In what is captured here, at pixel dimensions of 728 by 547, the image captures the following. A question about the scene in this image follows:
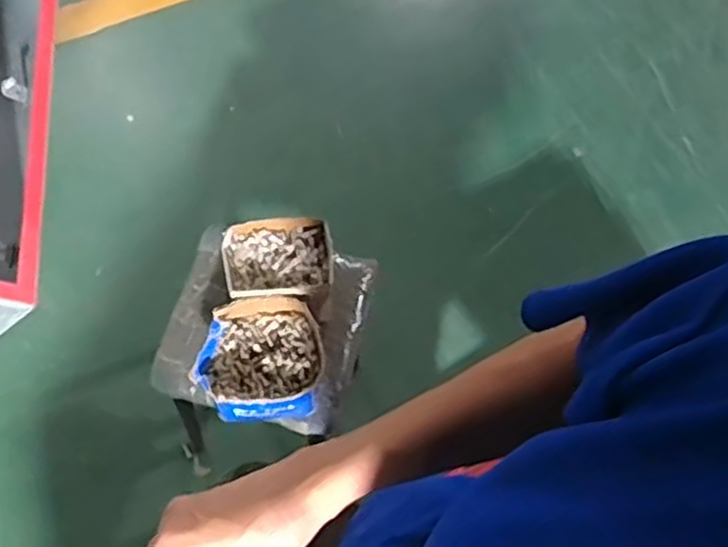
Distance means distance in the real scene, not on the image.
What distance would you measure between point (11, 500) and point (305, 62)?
1124mm

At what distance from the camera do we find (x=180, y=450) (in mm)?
1441

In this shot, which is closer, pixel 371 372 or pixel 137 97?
pixel 371 372

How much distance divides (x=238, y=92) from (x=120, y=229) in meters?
0.419

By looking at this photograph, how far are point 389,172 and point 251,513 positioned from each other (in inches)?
55.43

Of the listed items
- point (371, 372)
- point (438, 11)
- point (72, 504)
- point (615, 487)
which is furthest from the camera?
point (438, 11)

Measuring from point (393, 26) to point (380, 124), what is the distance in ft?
0.980

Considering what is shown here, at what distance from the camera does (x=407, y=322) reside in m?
1.545

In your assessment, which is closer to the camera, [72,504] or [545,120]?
[72,504]

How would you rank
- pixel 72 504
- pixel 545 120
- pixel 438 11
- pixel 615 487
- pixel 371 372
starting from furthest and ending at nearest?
1. pixel 438 11
2. pixel 545 120
3. pixel 371 372
4. pixel 72 504
5. pixel 615 487

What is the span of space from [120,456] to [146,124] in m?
0.763

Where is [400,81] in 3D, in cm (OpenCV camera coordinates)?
(8.7, -46.1, 178.0)

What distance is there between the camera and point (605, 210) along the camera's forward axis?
1.673 m

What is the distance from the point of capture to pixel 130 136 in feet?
5.609

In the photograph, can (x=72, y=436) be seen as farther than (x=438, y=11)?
No

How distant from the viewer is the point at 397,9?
1.920 m

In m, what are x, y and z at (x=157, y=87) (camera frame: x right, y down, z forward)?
(-0.490, -0.441, 1.755)

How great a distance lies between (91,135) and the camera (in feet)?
5.440

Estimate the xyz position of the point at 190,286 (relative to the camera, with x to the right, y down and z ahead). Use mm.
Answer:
(-256, 19, 1096)

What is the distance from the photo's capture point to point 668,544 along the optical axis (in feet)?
0.739

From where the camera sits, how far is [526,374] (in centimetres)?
45.6

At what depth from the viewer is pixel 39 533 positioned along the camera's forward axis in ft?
4.216

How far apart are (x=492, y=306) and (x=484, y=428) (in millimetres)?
1342
